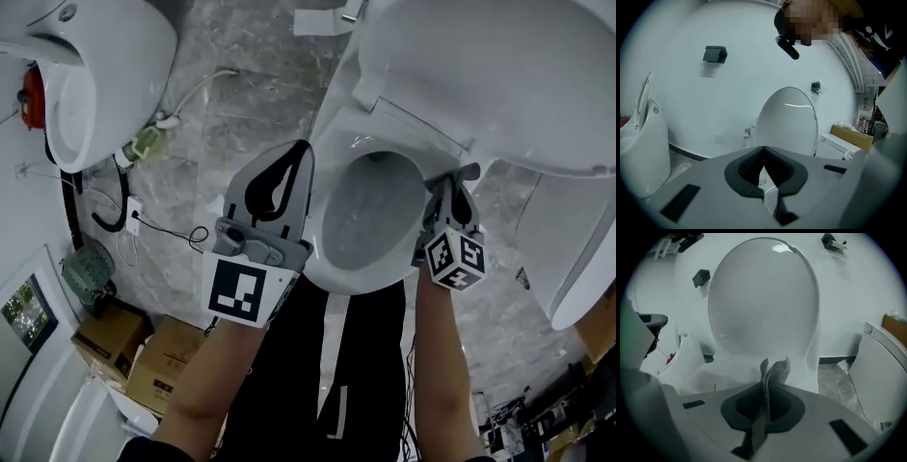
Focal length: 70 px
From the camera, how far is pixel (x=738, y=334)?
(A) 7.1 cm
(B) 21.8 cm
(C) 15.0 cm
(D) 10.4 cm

B

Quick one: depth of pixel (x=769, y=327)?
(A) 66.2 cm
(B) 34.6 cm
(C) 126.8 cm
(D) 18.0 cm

D

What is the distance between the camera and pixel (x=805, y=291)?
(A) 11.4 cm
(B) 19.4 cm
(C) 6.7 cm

A

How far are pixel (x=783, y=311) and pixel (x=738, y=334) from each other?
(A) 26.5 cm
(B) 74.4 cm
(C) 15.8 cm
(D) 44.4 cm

C

